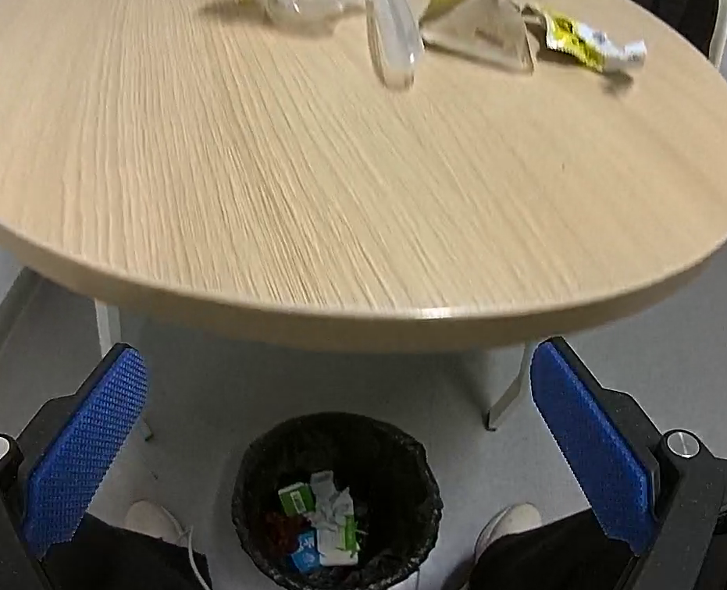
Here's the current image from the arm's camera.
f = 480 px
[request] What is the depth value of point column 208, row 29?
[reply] 27.2 cm
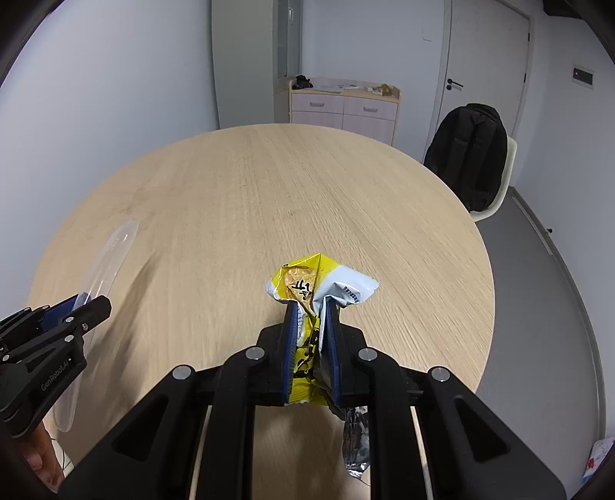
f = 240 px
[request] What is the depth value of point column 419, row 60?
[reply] 136.5 cm
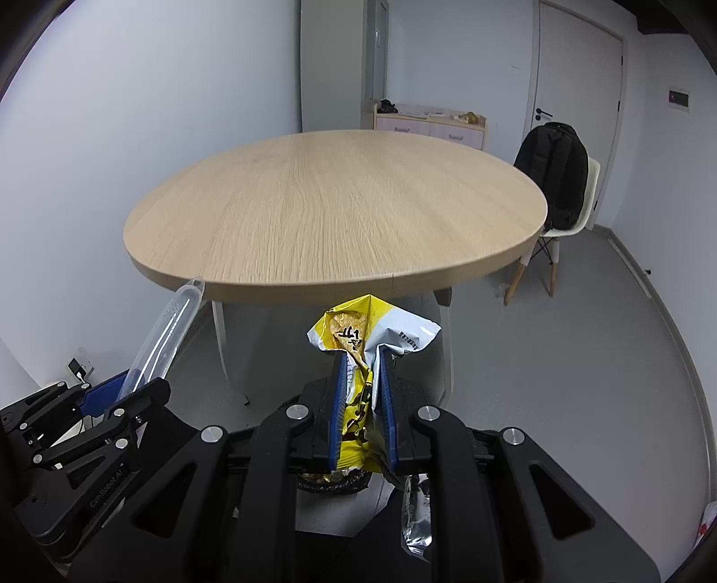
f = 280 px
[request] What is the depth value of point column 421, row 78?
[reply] 171.7 cm
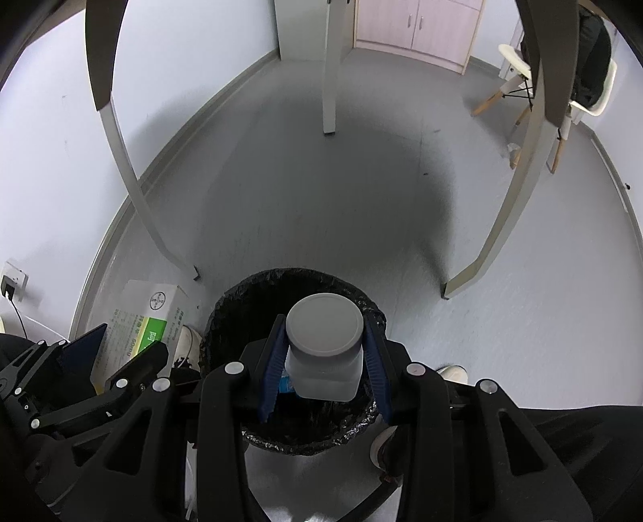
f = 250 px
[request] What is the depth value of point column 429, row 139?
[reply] 80.5 cm
